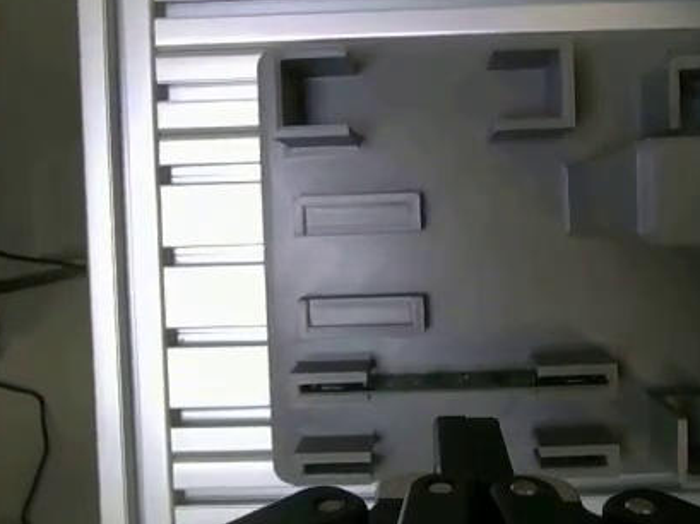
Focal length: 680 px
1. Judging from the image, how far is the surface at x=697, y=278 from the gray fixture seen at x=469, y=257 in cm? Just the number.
10.8
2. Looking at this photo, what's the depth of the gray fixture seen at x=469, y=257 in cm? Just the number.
31.2
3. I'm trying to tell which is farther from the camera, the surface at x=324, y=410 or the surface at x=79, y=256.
surface at x=79, y=256
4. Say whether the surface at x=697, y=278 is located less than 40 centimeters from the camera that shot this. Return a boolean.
True
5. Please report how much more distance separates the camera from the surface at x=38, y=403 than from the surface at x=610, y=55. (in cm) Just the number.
95.2
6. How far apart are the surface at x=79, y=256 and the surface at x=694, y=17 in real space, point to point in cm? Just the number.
110.2
